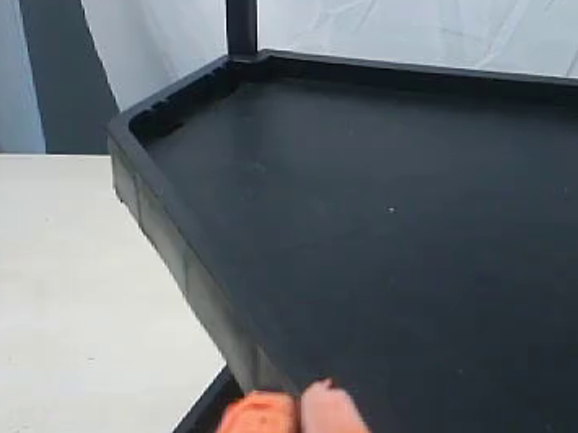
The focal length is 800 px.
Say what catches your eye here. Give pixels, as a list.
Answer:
- rack shelf (505,282)

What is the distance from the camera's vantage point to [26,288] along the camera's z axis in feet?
1.80

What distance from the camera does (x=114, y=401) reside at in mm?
442

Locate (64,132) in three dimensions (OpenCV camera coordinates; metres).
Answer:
(-0.298, -0.111, 1.067)

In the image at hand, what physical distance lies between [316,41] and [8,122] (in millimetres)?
476

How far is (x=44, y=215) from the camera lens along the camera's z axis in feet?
2.13

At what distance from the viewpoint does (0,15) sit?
986 mm

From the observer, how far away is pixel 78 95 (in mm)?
1033

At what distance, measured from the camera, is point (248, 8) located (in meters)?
0.53

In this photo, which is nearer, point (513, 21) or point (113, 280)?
point (113, 280)

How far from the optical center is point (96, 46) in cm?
89.1

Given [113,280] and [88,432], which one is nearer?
[88,432]

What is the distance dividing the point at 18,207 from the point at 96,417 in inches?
11.22

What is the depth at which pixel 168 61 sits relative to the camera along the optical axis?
853 millimetres

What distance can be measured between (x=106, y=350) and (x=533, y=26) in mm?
484

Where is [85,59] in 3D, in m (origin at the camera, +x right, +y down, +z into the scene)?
(-0.252, -0.195, 1.000)

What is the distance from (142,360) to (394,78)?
0.22m
